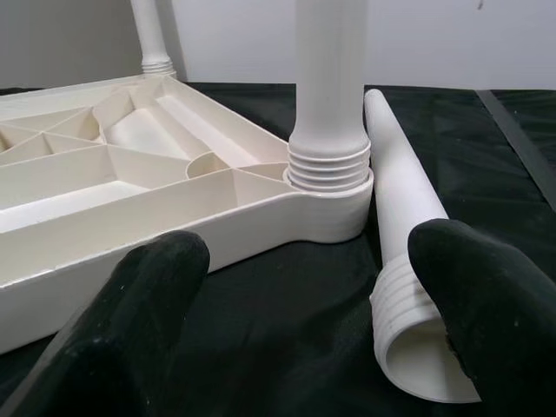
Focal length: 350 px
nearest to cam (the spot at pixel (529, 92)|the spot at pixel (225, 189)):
the spot at pixel (225, 189)
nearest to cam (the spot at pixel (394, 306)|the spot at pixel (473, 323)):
the spot at pixel (473, 323)
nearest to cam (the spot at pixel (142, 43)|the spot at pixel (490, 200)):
the spot at pixel (490, 200)
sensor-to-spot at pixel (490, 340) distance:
7 cm
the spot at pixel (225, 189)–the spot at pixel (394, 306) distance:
14 cm
